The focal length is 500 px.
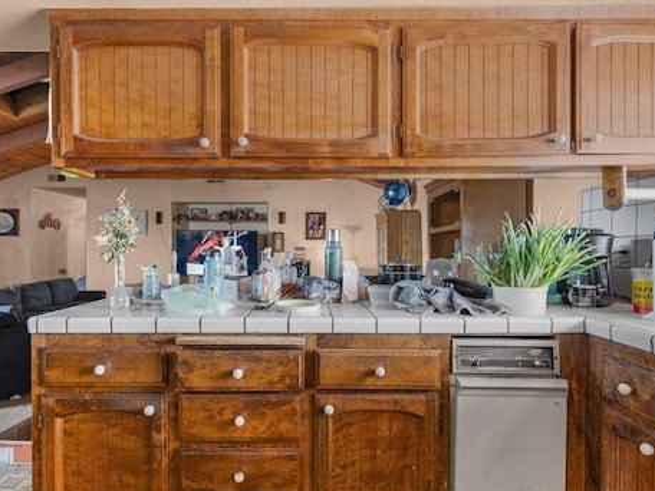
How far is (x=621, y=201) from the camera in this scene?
6.42ft

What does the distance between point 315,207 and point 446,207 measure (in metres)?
3.94

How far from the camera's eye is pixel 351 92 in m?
1.91

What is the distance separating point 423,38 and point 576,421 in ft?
4.72

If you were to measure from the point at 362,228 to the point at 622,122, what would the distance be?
20.4ft

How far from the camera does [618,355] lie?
60.0 inches

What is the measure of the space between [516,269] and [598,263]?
0.32 meters

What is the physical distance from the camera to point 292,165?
1.92 metres

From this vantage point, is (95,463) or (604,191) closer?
(95,463)

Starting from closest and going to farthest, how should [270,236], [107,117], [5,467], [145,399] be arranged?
1. [145,399]
2. [107,117]
3. [5,467]
4. [270,236]

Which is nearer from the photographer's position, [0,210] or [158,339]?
[158,339]

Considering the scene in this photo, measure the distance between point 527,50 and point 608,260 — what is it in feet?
2.90

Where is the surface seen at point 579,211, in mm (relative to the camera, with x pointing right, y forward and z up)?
(1374, 2817, 181)

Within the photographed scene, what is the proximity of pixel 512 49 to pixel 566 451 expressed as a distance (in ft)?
4.67

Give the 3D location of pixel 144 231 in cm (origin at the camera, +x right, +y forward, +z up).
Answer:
(-296, 805, 22)

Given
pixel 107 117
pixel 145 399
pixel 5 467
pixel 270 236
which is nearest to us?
pixel 145 399

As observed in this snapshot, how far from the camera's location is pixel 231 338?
5.29ft

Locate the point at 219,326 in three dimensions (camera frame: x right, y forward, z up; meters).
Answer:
(-0.35, 1.61, -0.26)

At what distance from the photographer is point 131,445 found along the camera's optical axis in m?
1.60

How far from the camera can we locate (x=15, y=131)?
698 cm

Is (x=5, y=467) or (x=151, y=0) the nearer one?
(x=151, y=0)

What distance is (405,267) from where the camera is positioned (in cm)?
234

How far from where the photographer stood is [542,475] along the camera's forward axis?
160 cm
